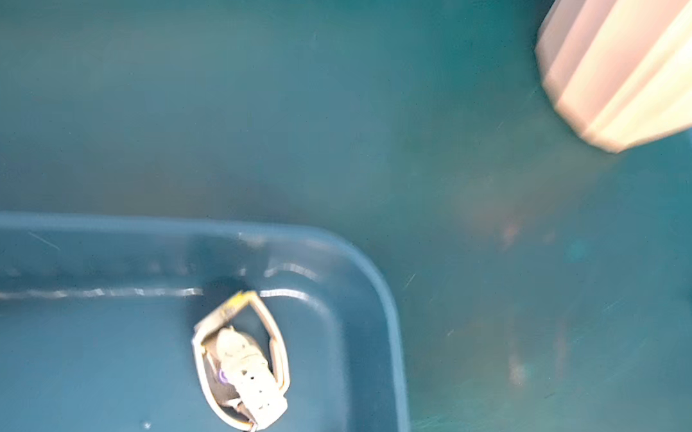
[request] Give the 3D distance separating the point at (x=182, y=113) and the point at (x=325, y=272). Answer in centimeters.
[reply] ~13.9 centimeters
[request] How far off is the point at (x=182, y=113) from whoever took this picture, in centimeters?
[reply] ~29.0 centimeters
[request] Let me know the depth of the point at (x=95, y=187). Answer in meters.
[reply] ~0.260 meters
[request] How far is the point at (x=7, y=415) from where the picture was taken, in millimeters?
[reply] ~212 millimeters
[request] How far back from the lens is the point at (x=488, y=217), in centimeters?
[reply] ~33.7 centimeters
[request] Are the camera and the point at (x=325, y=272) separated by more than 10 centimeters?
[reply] yes
